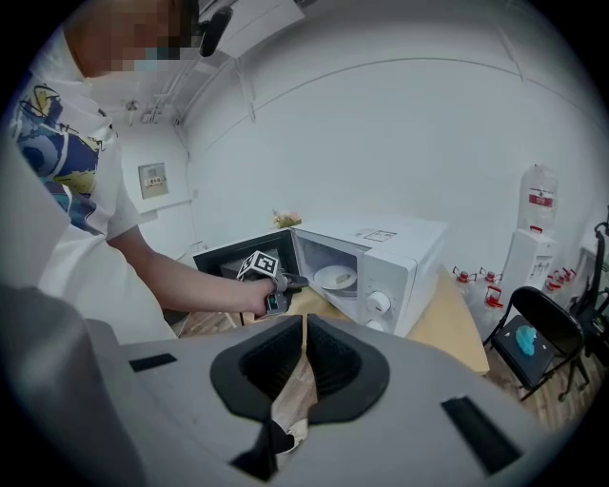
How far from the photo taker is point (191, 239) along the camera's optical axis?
2.229 meters

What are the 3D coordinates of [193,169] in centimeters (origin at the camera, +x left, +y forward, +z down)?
(191.1, 194.8, -126.1)

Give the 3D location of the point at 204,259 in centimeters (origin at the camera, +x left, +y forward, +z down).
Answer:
(32.8, 41.1, 5.2)

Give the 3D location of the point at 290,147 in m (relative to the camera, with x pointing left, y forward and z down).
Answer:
(0.128, 1.148, -0.853)

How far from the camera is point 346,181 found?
3.369 ft

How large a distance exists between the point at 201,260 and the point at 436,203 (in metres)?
1.301

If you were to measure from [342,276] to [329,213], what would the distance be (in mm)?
783

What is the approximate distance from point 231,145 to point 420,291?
2089 mm

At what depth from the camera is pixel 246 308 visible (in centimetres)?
28.4

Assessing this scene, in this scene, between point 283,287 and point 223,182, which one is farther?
point 223,182

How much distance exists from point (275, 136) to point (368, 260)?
146.1 centimetres

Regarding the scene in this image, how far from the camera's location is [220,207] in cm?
184.9

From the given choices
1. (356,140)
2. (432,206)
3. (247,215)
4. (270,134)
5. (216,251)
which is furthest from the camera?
(247,215)

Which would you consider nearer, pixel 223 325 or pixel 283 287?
pixel 283 287

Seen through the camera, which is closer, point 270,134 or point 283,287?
point 283,287

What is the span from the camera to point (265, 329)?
0.079 metres

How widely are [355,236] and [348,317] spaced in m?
0.245

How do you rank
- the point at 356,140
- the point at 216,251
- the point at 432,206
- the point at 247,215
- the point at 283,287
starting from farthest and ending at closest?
the point at 247,215 → the point at 356,140 → the point at 432,206 → the point at 216,251 → the point at 283,287

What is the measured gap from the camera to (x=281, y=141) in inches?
45.80

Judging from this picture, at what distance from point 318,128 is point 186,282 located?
51.57 inches

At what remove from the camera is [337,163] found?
101.9cm

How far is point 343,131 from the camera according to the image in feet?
3.003

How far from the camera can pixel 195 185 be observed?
2.023 m
